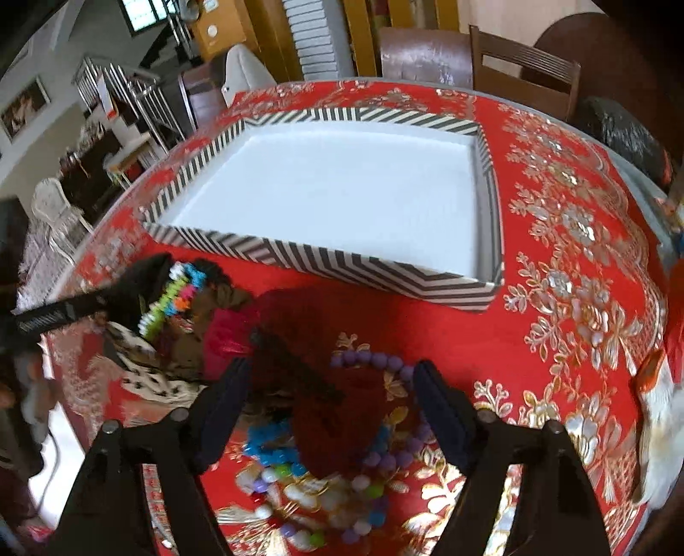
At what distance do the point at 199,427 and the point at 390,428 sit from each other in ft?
0.338

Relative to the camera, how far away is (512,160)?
0.749 ft

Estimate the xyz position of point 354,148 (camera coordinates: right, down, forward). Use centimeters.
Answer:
(2.7, -16.5, 26.7)

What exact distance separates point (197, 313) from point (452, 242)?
0.634 feet

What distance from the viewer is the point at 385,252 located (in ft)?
0.613

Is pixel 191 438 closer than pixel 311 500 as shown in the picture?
Yes

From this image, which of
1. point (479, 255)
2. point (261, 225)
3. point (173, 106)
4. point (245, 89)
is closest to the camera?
point (479, 255)

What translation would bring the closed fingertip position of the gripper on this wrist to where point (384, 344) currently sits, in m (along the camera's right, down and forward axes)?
(0.032, -0.005, 0.026)

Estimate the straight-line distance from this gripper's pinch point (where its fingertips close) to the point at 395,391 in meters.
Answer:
0.043

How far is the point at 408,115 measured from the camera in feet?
0.804

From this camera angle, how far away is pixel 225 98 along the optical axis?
798 mm

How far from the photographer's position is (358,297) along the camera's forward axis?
0.175 m

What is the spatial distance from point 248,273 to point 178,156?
1.306ft

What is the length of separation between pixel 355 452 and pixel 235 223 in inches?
8.66

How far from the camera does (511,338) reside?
139mm

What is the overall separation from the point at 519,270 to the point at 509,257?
0.013 meters

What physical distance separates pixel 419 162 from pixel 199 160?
0.268 meters

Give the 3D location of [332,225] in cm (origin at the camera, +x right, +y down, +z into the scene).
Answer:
(0.2, -5.5, 21.0)

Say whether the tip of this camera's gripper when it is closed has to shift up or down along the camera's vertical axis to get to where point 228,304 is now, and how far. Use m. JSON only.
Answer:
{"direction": "up", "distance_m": 0.028}

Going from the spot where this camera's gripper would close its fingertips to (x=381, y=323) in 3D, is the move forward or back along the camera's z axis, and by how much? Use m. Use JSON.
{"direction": "forward", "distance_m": 0.034}

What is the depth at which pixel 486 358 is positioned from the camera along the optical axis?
0.450ft

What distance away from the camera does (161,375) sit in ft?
0.444

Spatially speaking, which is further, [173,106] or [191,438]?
[173,106]

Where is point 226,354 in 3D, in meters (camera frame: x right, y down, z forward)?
(-0.057, 0.034, 0.134)

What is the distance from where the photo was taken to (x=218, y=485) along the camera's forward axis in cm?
12.3

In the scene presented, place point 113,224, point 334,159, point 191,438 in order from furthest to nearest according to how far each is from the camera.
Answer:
point 113,224 → point 334,159 → point 191,438

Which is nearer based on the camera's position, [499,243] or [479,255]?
[499,243]
